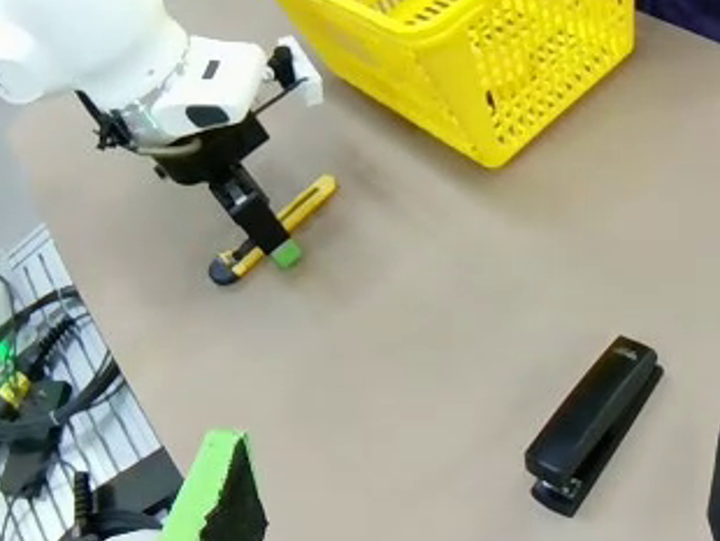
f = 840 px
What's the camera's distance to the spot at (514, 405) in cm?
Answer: 57.7 centimeters, roughly.
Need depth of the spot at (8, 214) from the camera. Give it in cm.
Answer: I'd say 269.8 centimeters.
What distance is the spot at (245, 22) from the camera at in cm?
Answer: About 105.4 centimeters from the camera.
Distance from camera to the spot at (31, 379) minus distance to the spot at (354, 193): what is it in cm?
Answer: Around 23.2 centimeters deeper.
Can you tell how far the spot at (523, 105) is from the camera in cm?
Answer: Somewhere near 67.0 centimeters.
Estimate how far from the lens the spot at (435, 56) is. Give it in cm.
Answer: The spot at (435, 56) sits about 58.5 centimeters away.
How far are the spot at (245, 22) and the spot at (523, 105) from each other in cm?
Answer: Somewhere around 51.3 centimeters.
